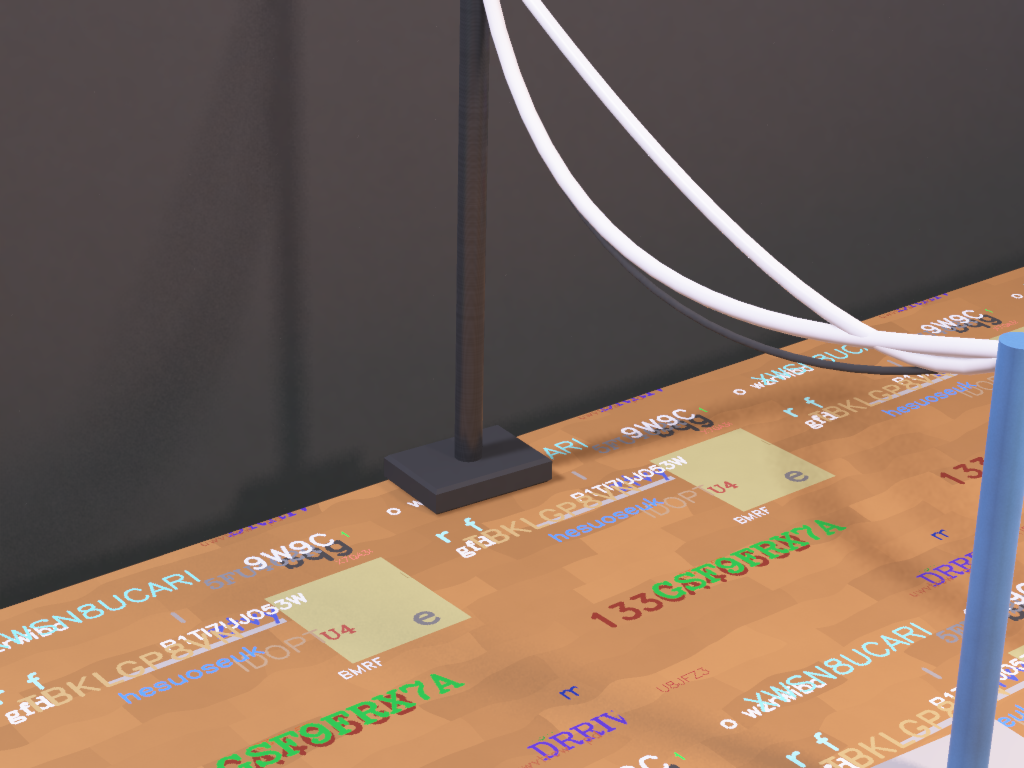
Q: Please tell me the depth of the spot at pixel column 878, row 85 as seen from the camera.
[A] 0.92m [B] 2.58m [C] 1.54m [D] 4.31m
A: C
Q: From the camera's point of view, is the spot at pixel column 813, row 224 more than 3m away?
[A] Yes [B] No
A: B
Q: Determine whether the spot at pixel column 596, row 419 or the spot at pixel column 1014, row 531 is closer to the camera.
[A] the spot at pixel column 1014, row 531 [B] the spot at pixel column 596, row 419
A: A
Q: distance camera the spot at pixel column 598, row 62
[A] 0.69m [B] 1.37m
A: B
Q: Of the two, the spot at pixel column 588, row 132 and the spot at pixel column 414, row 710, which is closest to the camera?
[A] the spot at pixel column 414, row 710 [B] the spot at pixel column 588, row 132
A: A
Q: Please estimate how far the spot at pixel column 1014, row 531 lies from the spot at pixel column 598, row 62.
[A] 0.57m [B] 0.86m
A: A
